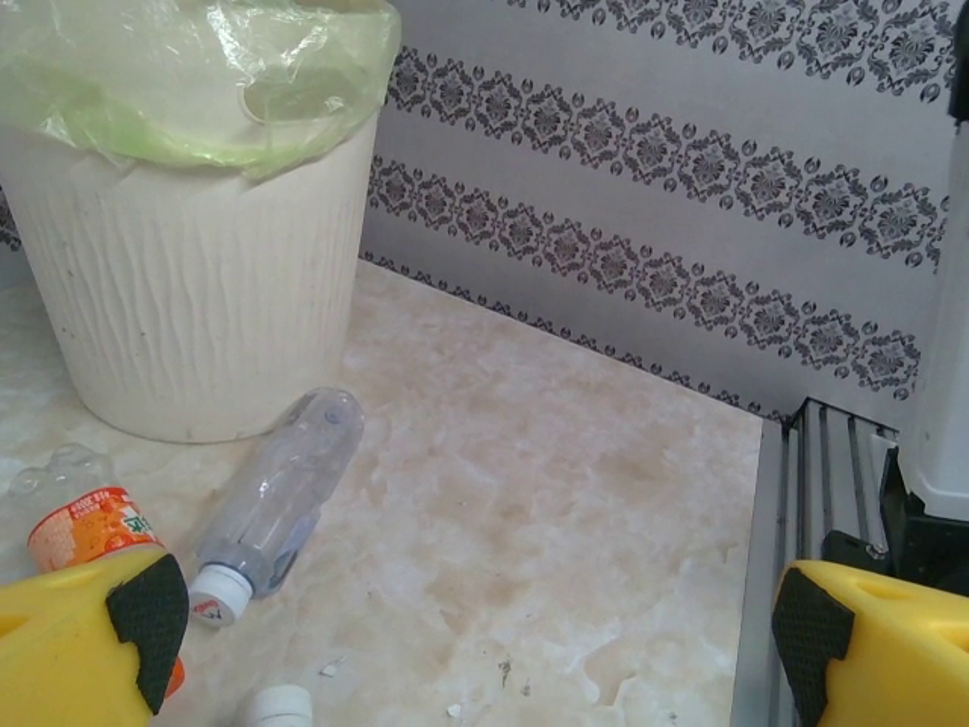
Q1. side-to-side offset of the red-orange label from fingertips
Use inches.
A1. left: 8.0

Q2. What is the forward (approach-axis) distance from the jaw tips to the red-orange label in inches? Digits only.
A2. 7.0

